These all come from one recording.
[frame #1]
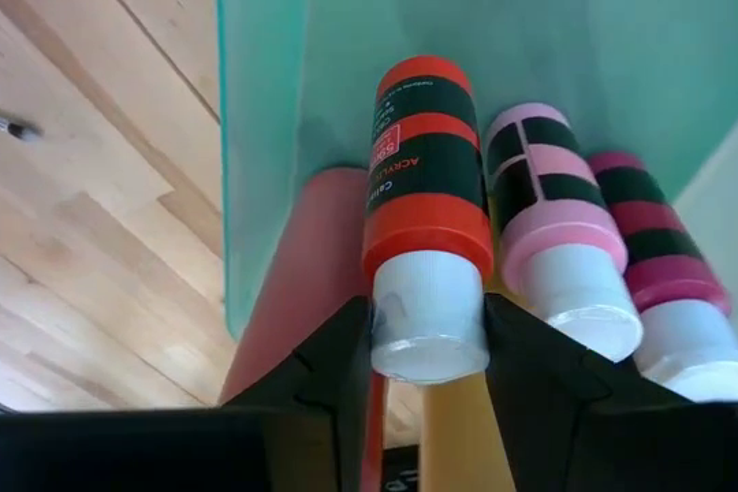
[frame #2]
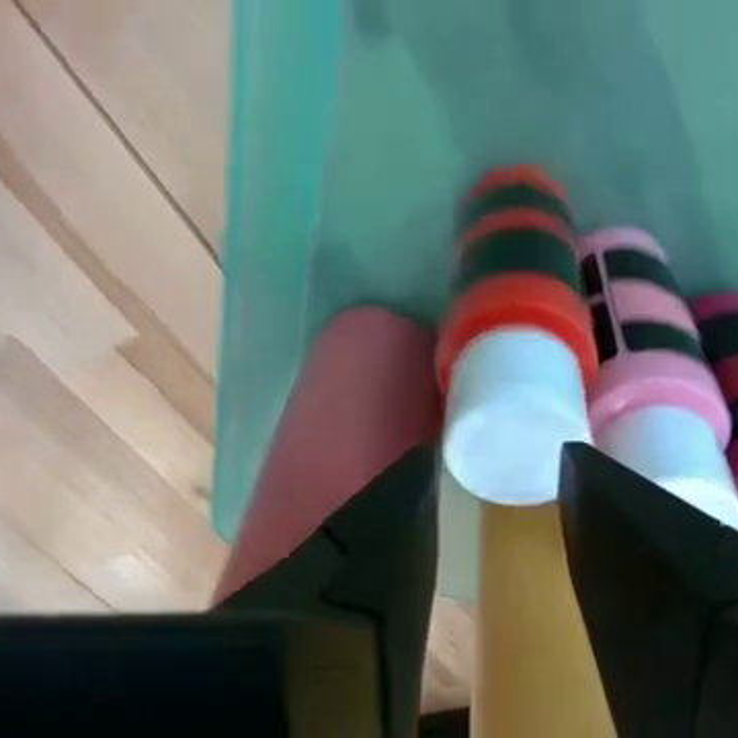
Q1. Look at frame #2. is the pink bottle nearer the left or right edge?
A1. right

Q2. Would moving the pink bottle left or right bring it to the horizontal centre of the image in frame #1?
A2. left

